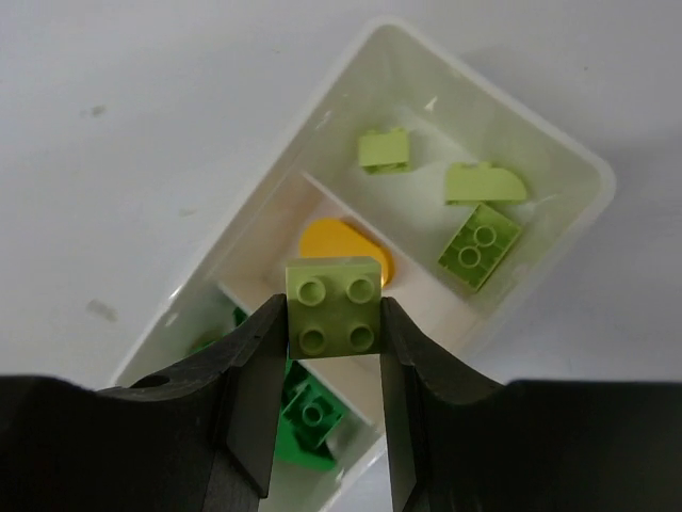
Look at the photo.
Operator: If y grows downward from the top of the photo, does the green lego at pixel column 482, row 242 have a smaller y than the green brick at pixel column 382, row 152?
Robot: No
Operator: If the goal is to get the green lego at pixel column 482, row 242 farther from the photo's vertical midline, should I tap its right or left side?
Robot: Left
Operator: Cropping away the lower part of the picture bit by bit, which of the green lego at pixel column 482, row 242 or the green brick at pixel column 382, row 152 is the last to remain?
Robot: The green brick
